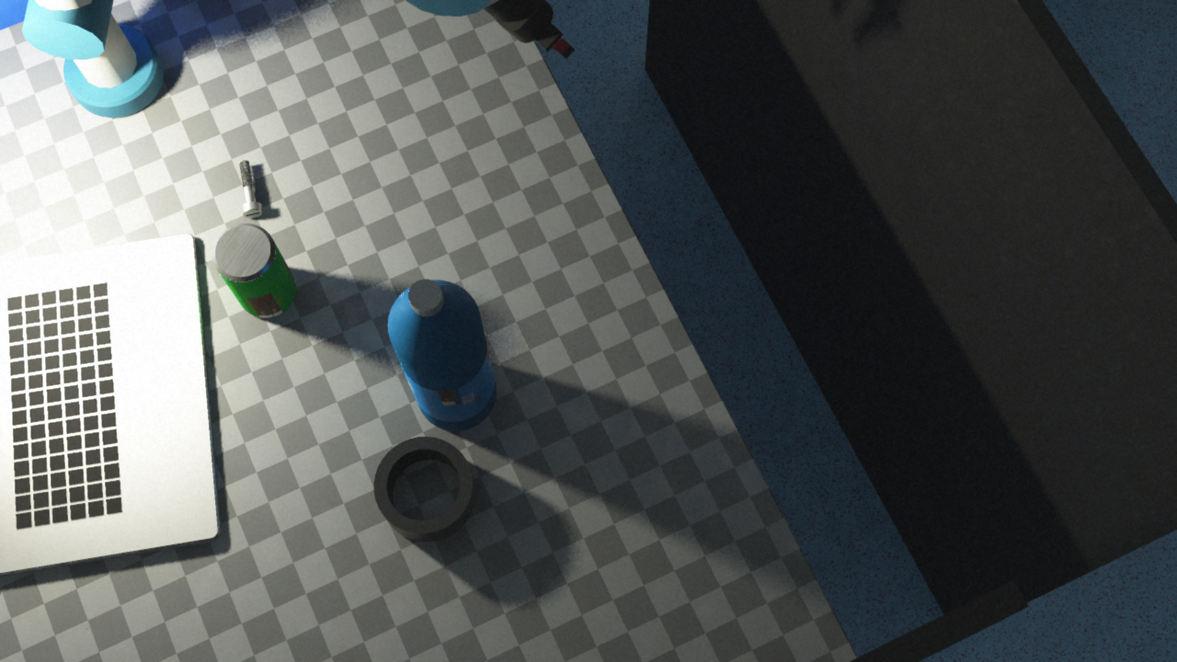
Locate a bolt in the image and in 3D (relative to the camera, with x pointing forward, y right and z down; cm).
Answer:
[249, 192], at (162.7, -38.6, -15.7)

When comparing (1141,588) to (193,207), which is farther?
(1141,588)

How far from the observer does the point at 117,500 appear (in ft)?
4.979

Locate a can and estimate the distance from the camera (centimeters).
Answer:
(255,270), 148.4 centimeters

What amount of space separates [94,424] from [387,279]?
35.2cm

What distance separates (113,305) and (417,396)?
0.384 meters

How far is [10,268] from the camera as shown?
5.261 ft

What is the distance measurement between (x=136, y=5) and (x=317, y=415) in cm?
57.0

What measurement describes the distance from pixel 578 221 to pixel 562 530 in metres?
0.357

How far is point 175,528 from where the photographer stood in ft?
4.950

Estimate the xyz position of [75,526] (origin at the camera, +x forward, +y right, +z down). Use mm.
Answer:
(1510, -541, 206)

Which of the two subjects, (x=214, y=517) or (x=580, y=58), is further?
(x=580, y=58)

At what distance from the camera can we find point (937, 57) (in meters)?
1.471

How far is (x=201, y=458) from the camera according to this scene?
1533mm

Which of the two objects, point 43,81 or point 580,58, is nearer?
point 43,81

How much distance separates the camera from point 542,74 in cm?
169.3

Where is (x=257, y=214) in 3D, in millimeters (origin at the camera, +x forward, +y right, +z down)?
(1628, -376, -132)

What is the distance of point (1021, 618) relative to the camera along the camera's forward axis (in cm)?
228.6

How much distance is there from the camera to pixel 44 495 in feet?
4.986
